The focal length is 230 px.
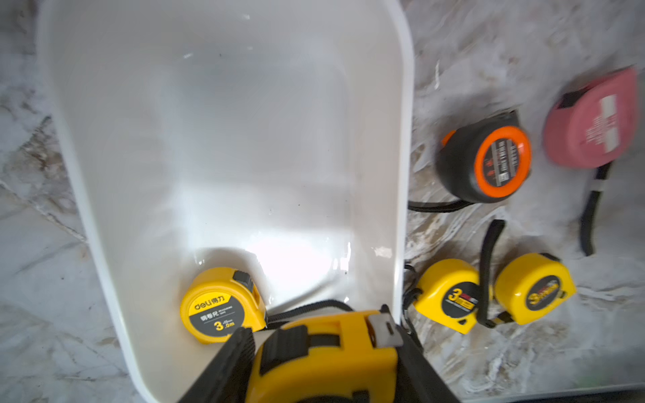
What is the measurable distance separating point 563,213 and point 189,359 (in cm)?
34.3

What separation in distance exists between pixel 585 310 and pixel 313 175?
32.1 cm

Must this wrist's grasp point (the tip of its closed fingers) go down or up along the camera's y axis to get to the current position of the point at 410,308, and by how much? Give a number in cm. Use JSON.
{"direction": "down", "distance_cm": 3.9}

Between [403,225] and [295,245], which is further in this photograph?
[295,245]

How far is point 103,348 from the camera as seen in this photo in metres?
0.20

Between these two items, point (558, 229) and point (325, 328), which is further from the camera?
point (558, 229)

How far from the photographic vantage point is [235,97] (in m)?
0.16

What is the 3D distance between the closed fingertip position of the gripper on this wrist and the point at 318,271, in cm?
10.1

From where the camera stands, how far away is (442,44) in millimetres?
165

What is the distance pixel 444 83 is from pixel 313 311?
0.20 m

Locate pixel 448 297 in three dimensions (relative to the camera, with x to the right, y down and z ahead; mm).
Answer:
(108, 68, 188)

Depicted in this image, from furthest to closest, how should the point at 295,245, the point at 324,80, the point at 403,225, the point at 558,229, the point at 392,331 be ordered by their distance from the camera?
1. the point at 558,229
2. the point at 295,245
3. the point at 324,80
4. the point at 403,225
5. the point at 392,331

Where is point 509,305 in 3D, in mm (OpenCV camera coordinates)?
(170, 80, 201)

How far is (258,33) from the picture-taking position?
5.81 inches

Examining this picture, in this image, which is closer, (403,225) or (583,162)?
(403,225)

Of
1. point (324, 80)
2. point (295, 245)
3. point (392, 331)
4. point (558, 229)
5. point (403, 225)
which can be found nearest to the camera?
point (392, 331)

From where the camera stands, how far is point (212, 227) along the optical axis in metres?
0.18

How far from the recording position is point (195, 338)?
180mm

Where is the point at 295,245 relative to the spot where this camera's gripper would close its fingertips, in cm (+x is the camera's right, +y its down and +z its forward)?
(-2.0, -2.3, 9.3)

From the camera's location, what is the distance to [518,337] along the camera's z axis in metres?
0.24

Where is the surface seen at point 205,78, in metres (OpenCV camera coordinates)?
(-0.077, -0.084, 0.153)

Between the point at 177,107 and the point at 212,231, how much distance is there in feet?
0.28

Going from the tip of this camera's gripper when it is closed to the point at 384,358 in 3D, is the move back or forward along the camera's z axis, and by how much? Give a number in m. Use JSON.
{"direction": "back", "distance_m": 0.020}

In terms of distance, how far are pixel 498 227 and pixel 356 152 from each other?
122 millimetres

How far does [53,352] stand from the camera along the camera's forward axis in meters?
0.20

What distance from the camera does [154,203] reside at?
168 millimetres

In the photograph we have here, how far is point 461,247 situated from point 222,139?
22.1 cm
